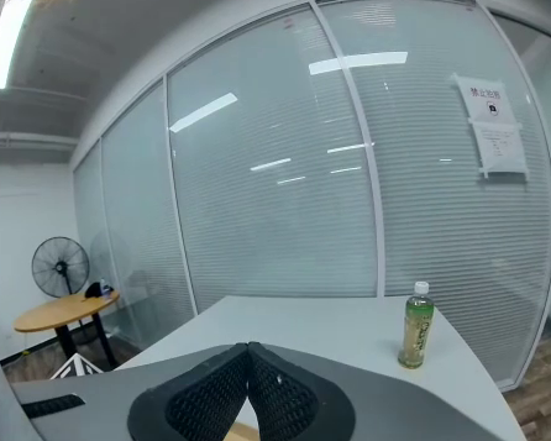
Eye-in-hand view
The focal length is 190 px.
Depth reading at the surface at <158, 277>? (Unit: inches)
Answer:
46.7
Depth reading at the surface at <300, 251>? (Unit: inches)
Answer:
34.5
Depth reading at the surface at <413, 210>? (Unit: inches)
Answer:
28.7
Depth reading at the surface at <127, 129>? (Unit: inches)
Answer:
49.7
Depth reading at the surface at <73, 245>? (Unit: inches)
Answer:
62.2
